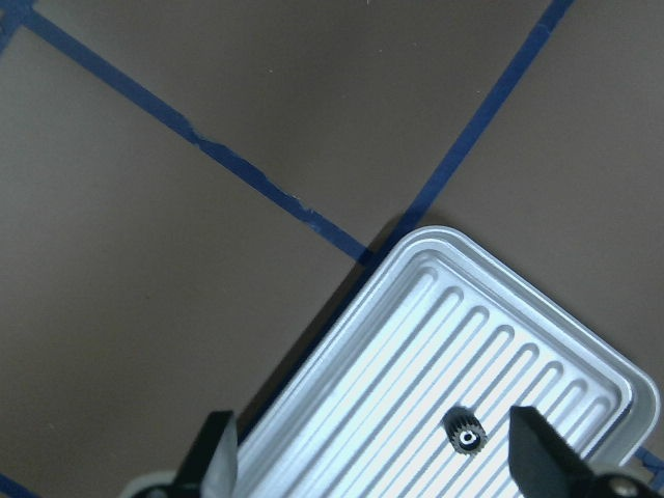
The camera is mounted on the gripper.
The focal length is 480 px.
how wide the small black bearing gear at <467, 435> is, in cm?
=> 2.1 centimetres
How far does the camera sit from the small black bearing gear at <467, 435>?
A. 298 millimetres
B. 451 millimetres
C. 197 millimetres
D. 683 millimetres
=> A
